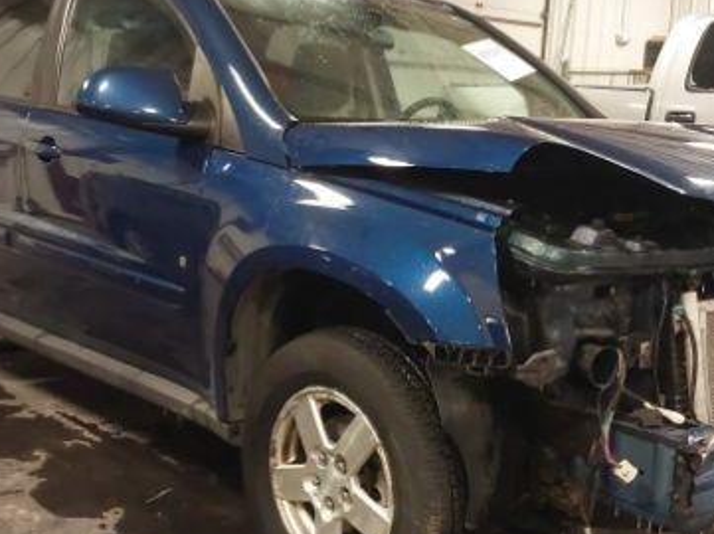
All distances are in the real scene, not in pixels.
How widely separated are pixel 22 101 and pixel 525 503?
2331 mm

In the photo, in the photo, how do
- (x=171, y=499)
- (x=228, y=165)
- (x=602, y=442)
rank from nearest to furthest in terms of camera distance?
(x=602, y=442), (x=228, y=165), (x=171, y=499)

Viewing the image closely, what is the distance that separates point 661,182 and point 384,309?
2.22ft

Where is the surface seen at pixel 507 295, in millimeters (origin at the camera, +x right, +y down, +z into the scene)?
(326, 62, 2113)

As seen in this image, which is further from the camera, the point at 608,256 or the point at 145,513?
the point at 145,513

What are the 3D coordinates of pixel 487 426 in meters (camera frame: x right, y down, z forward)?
(0.29, 0.36, 2.17)

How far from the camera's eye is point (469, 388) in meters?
2.18

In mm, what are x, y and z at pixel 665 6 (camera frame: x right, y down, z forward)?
(4664, -3926, 14801)

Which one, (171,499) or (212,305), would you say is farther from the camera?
(171,499)

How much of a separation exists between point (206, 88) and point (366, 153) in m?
0.68

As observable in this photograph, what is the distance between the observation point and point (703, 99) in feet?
22.8

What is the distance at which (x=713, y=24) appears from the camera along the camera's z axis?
23.2 ft

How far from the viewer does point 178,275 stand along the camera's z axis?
285 cm

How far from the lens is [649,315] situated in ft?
7.42

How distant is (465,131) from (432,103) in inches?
39.3

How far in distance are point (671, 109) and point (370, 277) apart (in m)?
5.48

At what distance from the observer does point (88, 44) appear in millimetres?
3405

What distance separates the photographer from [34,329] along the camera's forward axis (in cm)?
363

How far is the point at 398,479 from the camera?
2234 mm

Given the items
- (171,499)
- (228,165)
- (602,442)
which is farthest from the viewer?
(171,499)

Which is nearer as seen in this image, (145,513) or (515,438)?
(515,438)

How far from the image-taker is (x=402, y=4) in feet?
12.0

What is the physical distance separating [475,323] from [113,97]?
4.10 ft
